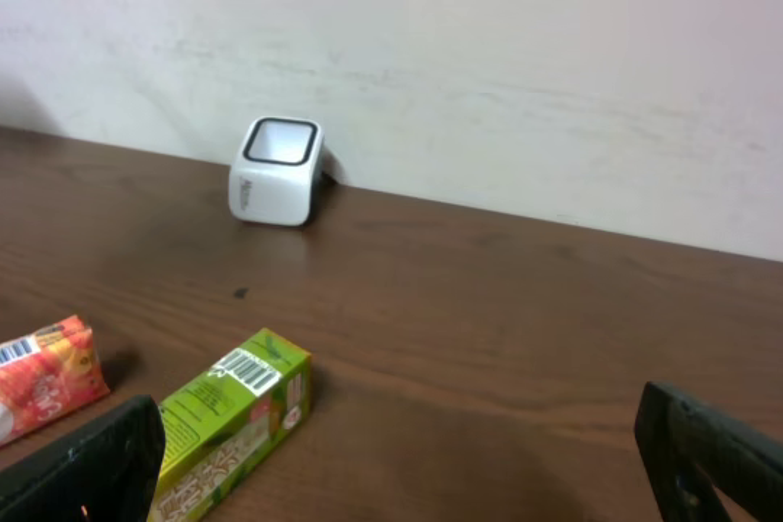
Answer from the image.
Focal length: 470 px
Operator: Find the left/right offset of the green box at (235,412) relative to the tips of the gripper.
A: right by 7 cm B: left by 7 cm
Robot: B
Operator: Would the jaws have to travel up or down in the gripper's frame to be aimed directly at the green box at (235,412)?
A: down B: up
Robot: A
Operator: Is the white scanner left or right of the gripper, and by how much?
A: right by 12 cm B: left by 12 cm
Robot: B
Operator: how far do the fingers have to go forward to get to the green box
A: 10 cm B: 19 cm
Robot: A
